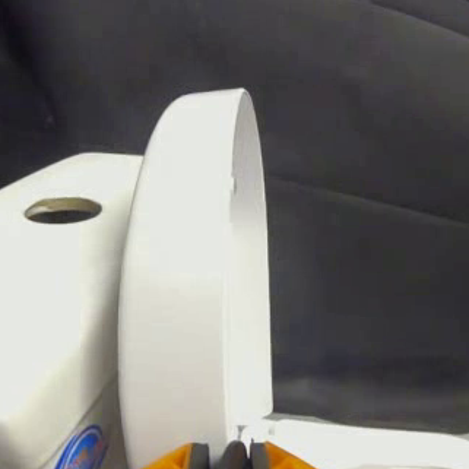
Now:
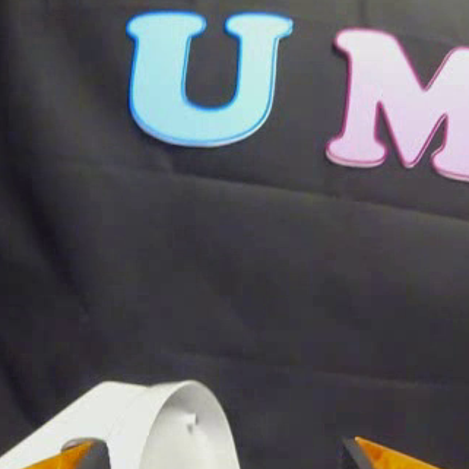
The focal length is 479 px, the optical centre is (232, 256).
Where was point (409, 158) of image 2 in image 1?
out of view
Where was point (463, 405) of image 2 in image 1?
out of view
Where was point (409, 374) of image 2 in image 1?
[417, 208]
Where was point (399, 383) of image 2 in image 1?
[405, 217]
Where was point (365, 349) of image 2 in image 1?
[372, 173]
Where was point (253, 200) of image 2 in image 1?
out of view
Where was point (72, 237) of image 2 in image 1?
[40, 32]
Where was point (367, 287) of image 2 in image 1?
[380, 101]
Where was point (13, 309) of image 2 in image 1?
out of view
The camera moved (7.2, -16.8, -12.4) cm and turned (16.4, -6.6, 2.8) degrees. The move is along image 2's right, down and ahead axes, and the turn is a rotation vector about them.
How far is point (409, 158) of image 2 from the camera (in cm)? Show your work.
Same point in image 1: out of view, so can't triangulate
Depth by eye ~ 87.0 cm
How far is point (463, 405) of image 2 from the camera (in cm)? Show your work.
Same point in image 1: out of view, so can't triangulate
Depth by eye ~ 91.7 cm
